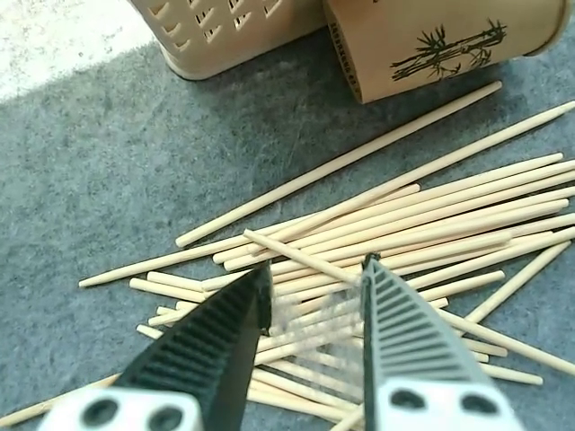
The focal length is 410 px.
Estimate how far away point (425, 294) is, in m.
0.207
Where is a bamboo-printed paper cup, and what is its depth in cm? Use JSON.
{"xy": [396, 45], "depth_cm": 17.3}
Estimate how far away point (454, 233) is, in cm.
20.8
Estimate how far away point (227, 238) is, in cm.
22.2
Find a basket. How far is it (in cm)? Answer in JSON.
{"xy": [207, 36], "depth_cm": 19.6}
